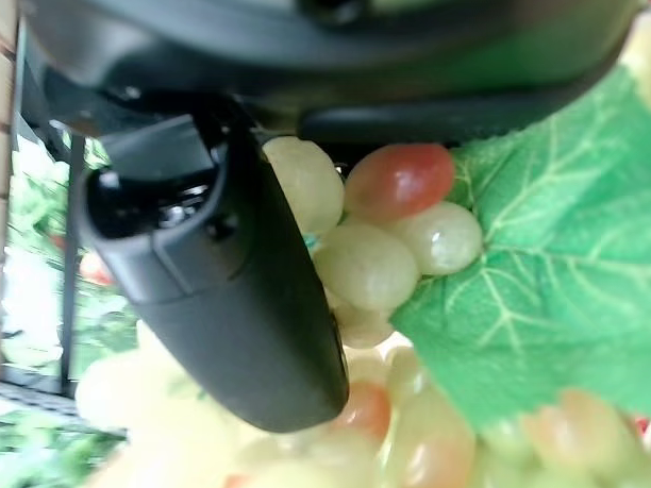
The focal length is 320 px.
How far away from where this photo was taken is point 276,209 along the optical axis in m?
0.062

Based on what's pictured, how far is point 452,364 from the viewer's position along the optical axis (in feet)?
0.297

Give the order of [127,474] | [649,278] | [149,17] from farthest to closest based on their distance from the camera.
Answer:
[127,474] → [649,278] → [149,17]

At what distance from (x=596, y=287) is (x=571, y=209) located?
0.020 meters

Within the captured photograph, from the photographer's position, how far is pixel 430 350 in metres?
0.095

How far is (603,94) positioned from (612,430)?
83 mm

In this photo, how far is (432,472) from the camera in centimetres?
9.2

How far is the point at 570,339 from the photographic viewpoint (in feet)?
0.258

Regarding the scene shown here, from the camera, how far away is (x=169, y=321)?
6.3 centimetres

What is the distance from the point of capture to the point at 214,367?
0.070m

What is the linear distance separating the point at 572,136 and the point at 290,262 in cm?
8.1

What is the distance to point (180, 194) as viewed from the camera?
0.180 feet

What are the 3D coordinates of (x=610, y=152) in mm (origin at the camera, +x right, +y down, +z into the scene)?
(72, -23, 81)

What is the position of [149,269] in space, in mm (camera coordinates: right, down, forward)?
(-30, 4, 55)

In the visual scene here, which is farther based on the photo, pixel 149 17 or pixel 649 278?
pixel 649 278

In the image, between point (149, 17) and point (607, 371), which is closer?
point (149, 17)

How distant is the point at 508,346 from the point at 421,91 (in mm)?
69

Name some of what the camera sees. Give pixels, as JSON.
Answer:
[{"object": "green grapes", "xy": [382, 262]}]
